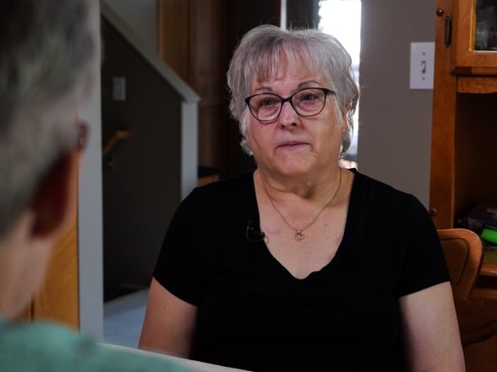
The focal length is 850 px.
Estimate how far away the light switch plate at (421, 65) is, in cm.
281.1
